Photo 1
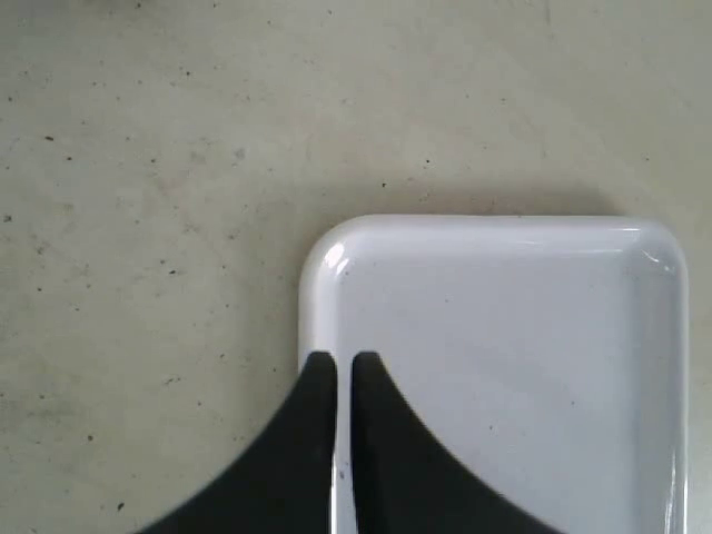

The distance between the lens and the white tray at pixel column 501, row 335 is 25 cm.
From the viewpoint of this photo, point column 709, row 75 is 29 cm away.
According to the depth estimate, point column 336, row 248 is 22 cm from the camera.
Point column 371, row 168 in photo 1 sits 23 cm from the camera.
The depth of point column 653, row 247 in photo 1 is 27 cm.
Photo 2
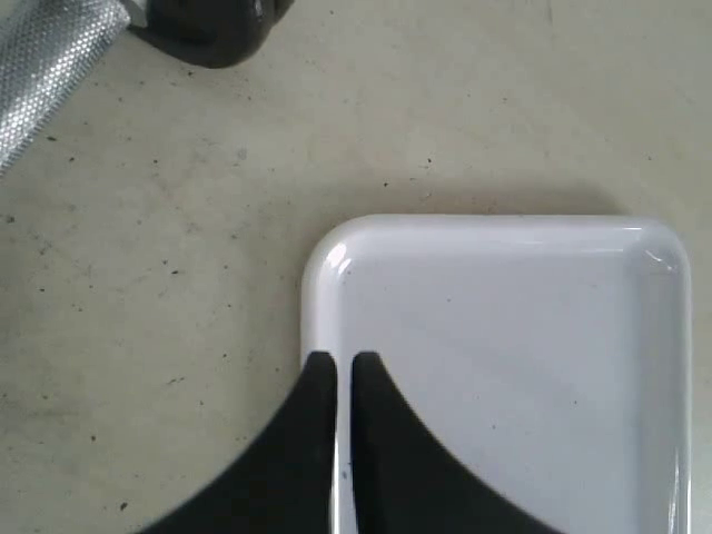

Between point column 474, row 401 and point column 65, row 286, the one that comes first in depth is point column 65, row 286.
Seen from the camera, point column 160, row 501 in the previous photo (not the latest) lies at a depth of 21 cm.
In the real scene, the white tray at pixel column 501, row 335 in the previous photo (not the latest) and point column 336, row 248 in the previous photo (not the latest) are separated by 9 cm, point to point.
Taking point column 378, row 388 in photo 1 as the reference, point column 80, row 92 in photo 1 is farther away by 10 cm.
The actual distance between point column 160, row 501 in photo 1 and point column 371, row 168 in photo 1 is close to 15 cm.
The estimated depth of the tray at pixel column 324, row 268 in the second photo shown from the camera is 22 cm.
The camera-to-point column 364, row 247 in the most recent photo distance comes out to 22 cm.
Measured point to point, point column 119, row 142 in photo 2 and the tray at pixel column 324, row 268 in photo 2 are 9 cm apart.
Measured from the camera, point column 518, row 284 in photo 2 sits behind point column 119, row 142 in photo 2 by 5 cm.
